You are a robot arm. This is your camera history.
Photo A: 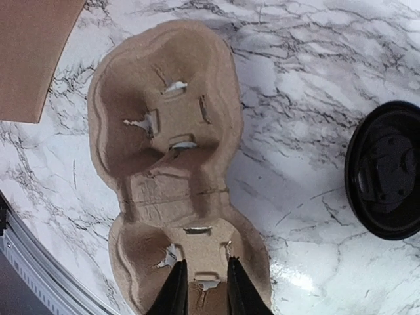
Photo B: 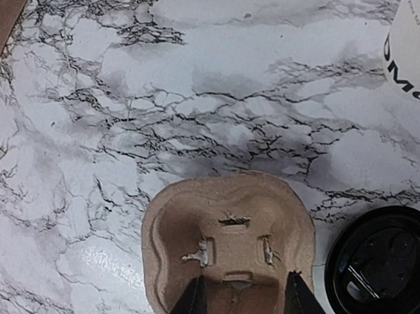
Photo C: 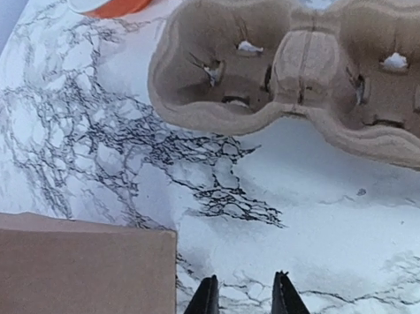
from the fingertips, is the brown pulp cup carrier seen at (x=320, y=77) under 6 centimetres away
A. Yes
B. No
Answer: B
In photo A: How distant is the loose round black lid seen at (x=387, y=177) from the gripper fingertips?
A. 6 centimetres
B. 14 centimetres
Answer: B
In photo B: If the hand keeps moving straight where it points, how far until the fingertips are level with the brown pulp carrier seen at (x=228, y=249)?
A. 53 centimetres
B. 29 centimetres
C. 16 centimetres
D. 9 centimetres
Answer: D
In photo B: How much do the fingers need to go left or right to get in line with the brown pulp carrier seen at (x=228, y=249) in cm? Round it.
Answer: 1 centimetre left.
